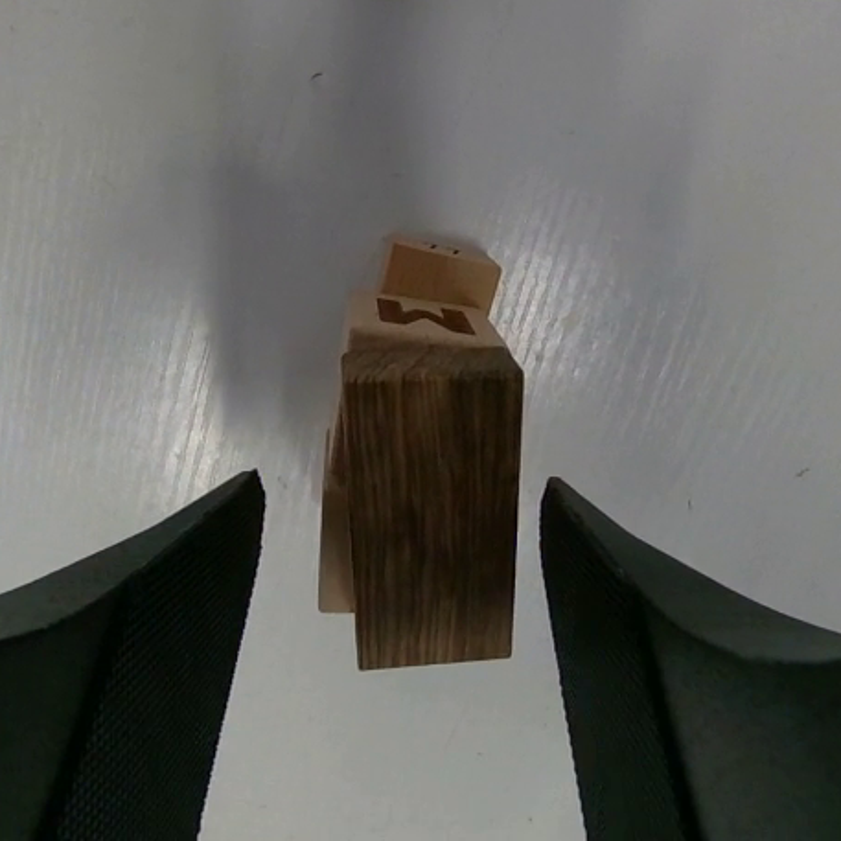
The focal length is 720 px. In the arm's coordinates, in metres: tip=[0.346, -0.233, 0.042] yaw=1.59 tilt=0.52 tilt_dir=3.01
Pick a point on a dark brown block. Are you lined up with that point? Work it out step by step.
Dark brown block: pixel (431, 512)
Going straight down, the gripper lands at: (397, 489)
Gap right in the picture ≈ 0.004 m
Gap up in the picture ≈ 0.008 m (measured in the arm's xy plane; from this camera angle, the point appears below the landing spot)
Picture right, in the arm's axes = (cos(yaw), sin(yaw)) = (cos(1.59), sin(1.59)) = (-0.019, 1.000)
Picture up, in the arm's axes = (-sin(yaw), cos(yaw)) = (-1.000, -0.019)
Move = gap right × picture right + gap up × picture up = 0.004 × (-0.019, 1.000) + 0.008 × (-1.000, -0.019) = (-0.008, 0.004) m
New position = tip + move = (0.346, -0.233) + (-0.008, 0.004) = (0.338, -0.229) m
Length of the move = √((-0.008)² + 0.004²) = 0.009 m
Lined up (within 0.02 m)? 0.009 < 0.02, so yes
